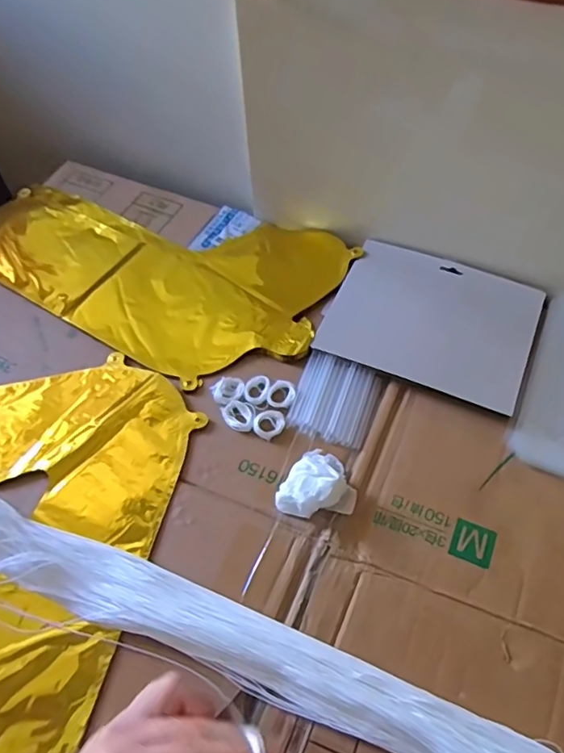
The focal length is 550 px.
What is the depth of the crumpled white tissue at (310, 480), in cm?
45.1
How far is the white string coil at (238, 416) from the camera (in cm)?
49.2
